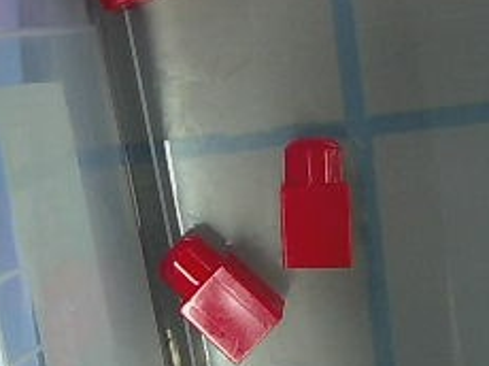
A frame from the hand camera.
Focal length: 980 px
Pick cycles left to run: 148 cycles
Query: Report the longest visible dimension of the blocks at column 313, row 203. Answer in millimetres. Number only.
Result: 58
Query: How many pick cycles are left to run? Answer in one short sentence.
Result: There are 148 cycles left to run.
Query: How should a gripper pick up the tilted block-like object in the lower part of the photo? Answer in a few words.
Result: Turn to match its angle, grip opposite sides
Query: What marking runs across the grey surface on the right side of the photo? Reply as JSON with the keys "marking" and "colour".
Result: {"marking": "crossing lines", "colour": "blue"}
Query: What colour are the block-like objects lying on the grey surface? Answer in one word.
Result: Red
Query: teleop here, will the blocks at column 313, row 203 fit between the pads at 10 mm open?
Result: Nope
